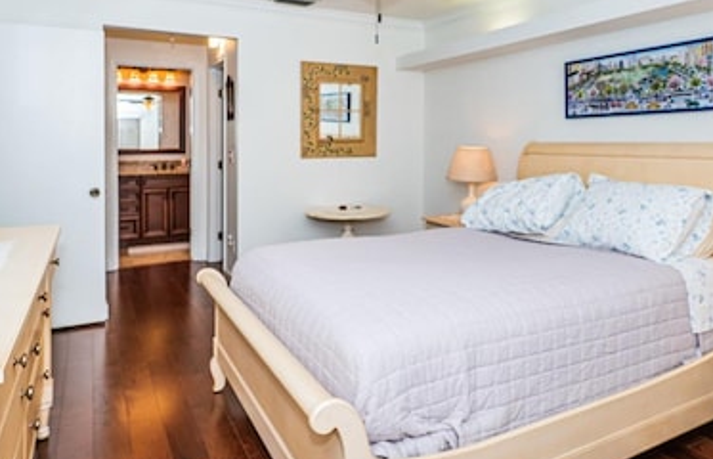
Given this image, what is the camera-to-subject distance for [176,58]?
250 inches

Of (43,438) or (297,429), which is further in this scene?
(43,438)

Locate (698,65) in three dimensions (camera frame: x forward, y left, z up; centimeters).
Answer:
(290, -184, 88)

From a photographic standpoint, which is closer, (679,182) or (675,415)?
(675,415)

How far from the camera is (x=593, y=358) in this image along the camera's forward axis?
6.62 feet

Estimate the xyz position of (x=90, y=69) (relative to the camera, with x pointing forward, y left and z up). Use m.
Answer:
(3.97, 1.79, 1.09)

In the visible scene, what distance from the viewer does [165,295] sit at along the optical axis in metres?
5.02

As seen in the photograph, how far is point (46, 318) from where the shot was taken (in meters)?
2.64

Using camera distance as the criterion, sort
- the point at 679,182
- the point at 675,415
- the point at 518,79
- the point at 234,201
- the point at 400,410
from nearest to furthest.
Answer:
1. the point at 400,410
2. the point at 675,415
3. the point at 679,182
4. the point at 518,79
5. the point at 234,201

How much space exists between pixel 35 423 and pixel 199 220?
454 centimetres

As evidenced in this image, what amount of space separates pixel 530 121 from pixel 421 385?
2968 mm

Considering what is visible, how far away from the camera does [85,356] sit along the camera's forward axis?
11.8ft

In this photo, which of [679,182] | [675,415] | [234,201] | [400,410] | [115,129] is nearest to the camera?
[400,410]

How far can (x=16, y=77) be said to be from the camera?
151 inches

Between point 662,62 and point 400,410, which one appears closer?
point 400,410

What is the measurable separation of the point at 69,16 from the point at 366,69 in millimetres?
2345

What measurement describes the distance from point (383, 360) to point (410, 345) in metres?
0.10

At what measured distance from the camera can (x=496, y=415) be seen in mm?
1804

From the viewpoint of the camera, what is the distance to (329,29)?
16.3 ft

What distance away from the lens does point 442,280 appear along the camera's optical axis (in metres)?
2.20

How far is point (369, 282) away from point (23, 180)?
288 centimetres

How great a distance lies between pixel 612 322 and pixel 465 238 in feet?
4.13

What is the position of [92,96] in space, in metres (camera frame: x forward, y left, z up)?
(4.01, 1.79, 0.92)
